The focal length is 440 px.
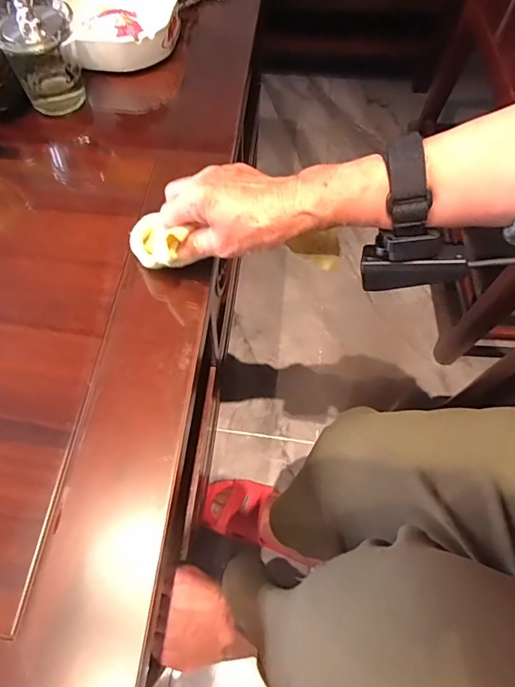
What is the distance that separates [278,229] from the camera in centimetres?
31.3

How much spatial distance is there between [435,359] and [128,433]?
76.4 centimetres

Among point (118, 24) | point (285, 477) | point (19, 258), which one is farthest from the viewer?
point (285, 477)

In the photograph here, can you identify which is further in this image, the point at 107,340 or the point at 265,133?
the point at 265,133

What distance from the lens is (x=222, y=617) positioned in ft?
1.628

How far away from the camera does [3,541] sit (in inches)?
12.31

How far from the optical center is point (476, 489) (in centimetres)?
34.6

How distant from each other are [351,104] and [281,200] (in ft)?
4.024

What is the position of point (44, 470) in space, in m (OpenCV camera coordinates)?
(-0.164, 0.095, 0.335)

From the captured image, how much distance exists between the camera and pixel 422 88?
139.9 cm

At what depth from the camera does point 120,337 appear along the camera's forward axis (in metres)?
0.384

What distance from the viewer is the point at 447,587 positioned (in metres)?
0.209

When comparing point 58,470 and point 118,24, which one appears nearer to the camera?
point 58,470

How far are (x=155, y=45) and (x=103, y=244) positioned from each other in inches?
11.60

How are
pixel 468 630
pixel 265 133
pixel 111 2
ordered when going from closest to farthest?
pixel 468 630, pixel 111 2, pixel 265 133

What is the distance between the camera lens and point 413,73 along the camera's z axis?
1366 millimetres

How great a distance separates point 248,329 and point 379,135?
0.754 metres

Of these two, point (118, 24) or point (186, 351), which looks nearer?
point (186, 351)

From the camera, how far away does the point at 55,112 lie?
0.502 metres

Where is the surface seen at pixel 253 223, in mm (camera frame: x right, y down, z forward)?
(-4, -86, 310)

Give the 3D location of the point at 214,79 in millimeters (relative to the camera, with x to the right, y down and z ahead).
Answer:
(-62, -376, 601)

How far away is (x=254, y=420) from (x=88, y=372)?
53.9 centimetres

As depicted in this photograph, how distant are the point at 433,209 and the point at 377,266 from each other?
0.171ft
